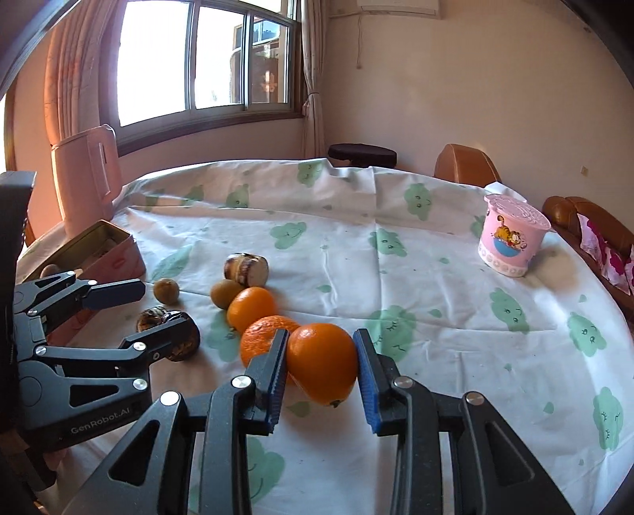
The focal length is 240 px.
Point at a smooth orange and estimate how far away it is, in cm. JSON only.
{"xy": [323, 363], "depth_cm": 9.5}
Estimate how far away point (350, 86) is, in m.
1.861
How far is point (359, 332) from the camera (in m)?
0.111
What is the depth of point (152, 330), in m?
0.114
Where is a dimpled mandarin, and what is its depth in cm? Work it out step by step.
Location: (264, 337)
Edge pixels: (239, 353), (286, 317)
Apparent size = √((286 - 239)² + (353 - 317)²) = 59 px
True size ≈ 3.7 cm
Distance = focal length × true size / apparent size = 240 × 3.7 / 59 = 15.1 cm
